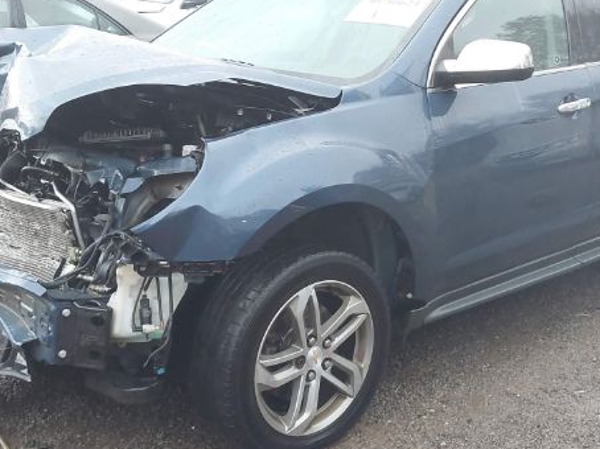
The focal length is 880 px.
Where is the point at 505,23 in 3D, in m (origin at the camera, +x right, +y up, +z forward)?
(0.93, 0.92, 3.96)

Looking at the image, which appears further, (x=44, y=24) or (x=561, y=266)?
(x=44, y=24)

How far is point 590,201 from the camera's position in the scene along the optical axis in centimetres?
431

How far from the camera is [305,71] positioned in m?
3.67

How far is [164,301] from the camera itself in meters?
2.98

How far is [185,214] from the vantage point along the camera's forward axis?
2842mm

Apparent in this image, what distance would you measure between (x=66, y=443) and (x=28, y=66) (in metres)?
1.43

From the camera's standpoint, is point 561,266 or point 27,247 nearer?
point 27,247

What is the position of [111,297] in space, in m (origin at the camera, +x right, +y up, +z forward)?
(-0.61, -0.24, 2.91)

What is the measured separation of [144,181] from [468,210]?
4.53ft

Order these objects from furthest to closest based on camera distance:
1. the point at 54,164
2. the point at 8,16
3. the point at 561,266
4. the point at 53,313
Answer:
the point at 8,16
the point at 561,266
the point at 54,164
the point at 53,313

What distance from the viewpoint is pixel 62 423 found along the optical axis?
360 cm

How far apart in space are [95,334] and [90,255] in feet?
0.86

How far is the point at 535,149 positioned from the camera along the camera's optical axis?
12.8 feet

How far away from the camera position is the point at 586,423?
142 inches

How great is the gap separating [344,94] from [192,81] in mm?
646

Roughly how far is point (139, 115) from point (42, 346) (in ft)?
2.87

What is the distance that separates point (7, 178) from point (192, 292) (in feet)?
3.17

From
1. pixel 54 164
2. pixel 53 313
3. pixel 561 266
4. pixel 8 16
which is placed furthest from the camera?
pixel 8 16

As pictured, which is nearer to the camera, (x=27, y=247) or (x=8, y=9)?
(x=27, y=247)

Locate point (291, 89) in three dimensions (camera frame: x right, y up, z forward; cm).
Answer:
(-3, 49, 323)

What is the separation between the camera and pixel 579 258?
442 cm

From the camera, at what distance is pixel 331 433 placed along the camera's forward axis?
11.1ft
